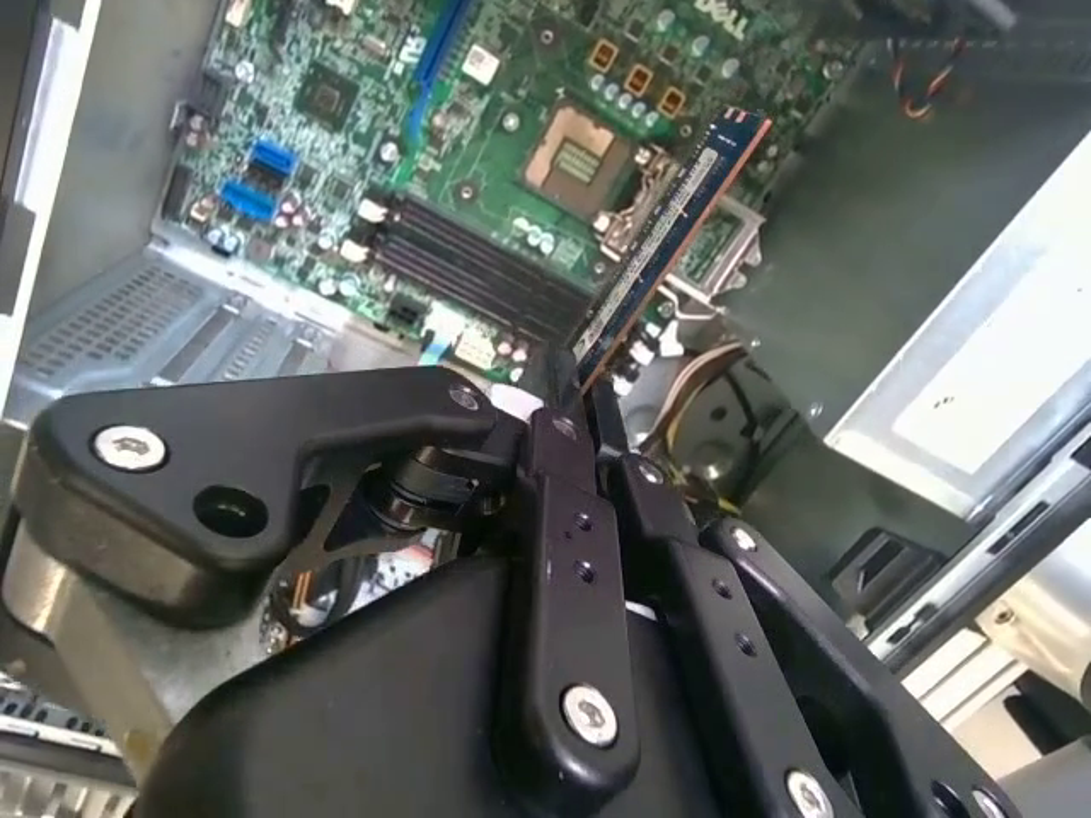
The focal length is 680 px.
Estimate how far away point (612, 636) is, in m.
0.075
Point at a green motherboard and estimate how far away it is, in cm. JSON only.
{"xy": [524, 123], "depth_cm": 30.7}
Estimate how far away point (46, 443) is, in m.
0.063
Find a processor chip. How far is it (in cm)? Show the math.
Pixel: (577, 166)
Edges: (558, 203), (601, 124)
Apparent span = √((601 - 558)² + (203 - 124)²) = 90 px
Physical span ≈ 4.0 cm
Distance = focal length · physical span / apparent span = 680 · 4.0 / 90 = 30.2 cm
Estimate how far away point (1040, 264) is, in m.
0.206
